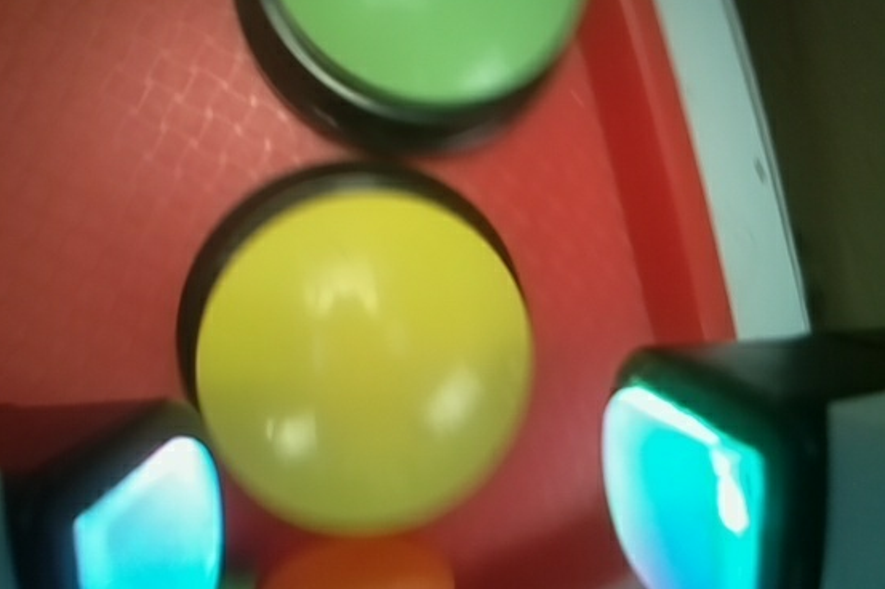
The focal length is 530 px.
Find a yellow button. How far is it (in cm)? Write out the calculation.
Pixel: (364, 357)
Opposite edges: (364, 191), (364, 532)
Apparent span = 532 − 191 = 341 px
Physical span ≈ 7.3 cm
Distance = focal length × physical span / apparent span = 530 × 7.3 / 341 = 11.3 cm
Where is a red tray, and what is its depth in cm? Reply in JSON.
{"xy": [108, 117], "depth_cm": 13.1}
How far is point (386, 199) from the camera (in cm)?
10.9
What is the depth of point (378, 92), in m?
0.109
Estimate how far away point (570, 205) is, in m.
0.152
